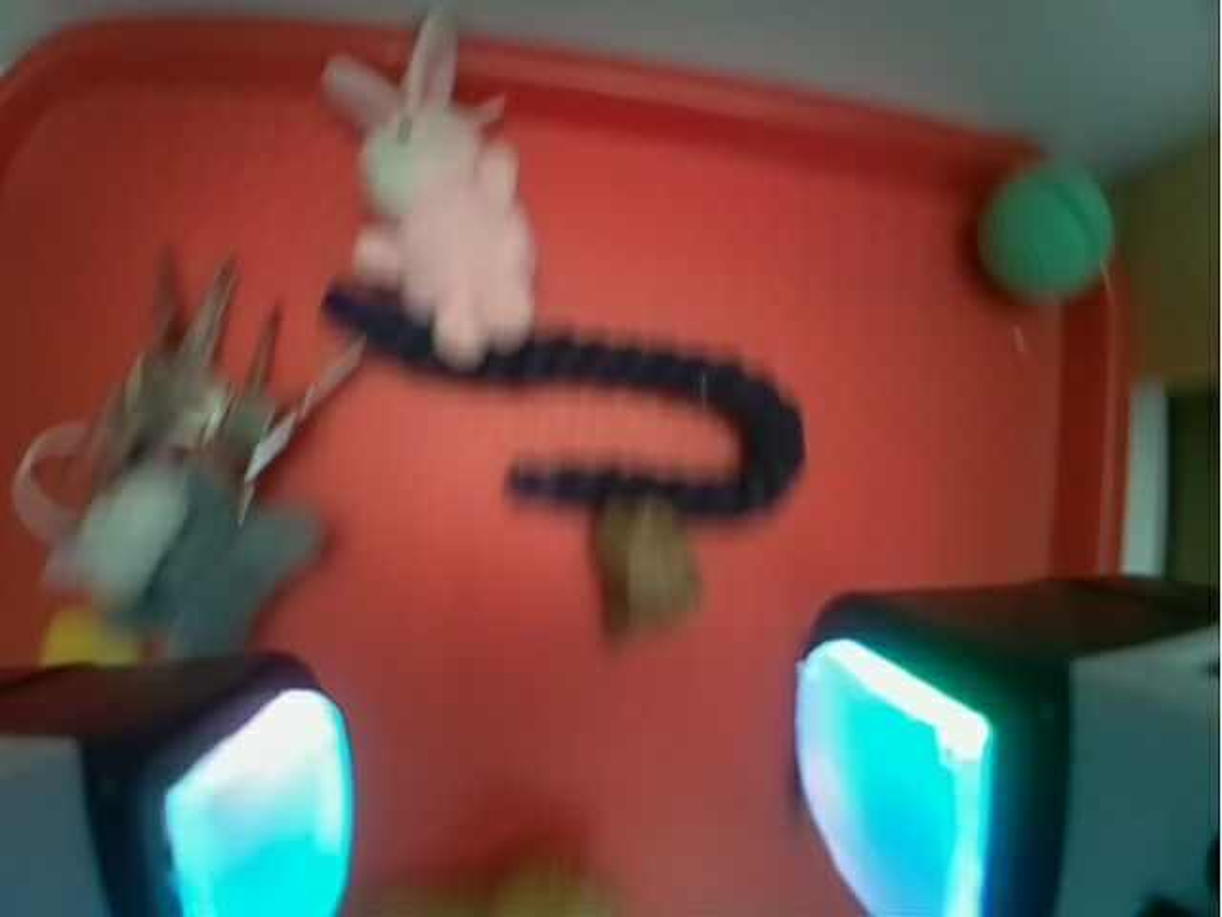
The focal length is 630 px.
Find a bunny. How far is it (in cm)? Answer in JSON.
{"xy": [443, 193], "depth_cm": 16.9}
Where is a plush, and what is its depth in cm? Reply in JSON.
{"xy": [182, 543], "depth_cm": 15.7}
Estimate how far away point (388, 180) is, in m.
0.168
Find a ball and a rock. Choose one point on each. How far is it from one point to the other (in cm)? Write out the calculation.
Ball: pixel (1049, 228), depth ~ 18.1 cm
Rock: pixel (646, 564), depth ~ 16.6 cm
Difference in the image plane ~ 16.0 cm
Depth difference = 18.1 - 16.6 = 1.5 cm
Total distance = sqrt(difference in the image plane**2 + depth difference**2) = sqrt(16.0**2 + 1.5**2) = 16.1 cm
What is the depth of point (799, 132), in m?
0.201
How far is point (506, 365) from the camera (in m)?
0.185
